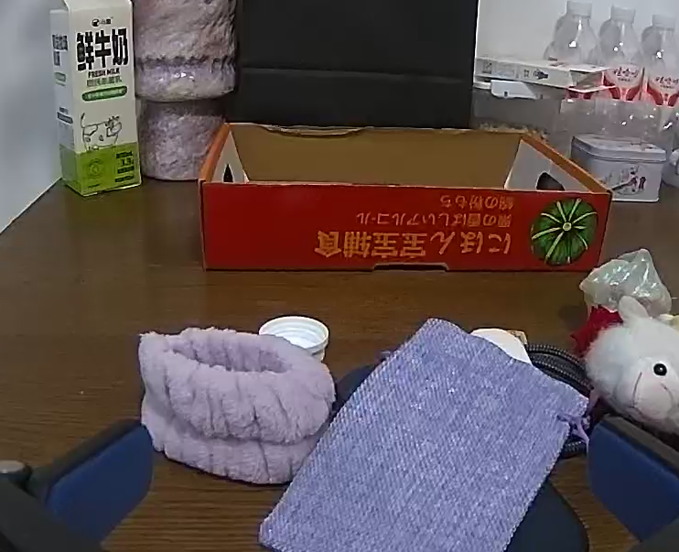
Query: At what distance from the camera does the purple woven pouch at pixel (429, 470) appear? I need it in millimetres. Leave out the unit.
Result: 267
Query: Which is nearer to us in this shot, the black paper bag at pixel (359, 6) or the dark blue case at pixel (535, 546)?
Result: dark blue case
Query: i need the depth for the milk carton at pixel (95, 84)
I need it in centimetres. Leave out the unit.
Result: 65.5
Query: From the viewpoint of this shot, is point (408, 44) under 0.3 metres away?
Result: No
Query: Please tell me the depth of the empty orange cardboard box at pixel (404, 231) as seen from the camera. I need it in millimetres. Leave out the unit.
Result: 520
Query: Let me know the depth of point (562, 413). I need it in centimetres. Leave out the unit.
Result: 29.1
